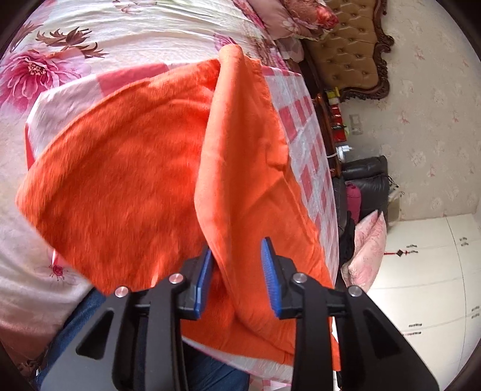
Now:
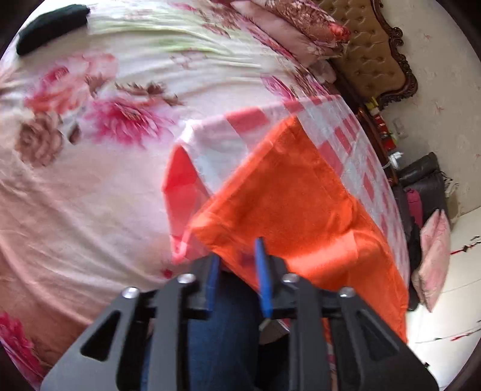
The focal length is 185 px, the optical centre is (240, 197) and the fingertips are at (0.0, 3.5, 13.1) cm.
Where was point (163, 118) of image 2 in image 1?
[70, 74]
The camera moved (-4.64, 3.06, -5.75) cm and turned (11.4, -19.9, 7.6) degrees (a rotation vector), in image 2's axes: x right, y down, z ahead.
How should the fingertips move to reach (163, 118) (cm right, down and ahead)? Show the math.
Match in image 1: (70, 74)
Lens distortion: too large to triangulate
Depth ~ 25.6 cm
Right of the camera ~ -12.2 cm
Down from the camera ~ -12.4 cm
From the fingertips = (right, down, depth) - fingertips = (-12.2, -12.4, 25.6) - (0.0, 3.5, 13.1) = (-12.2, -15.9, 12.5) cm
Is that point where the fingertips would close? no
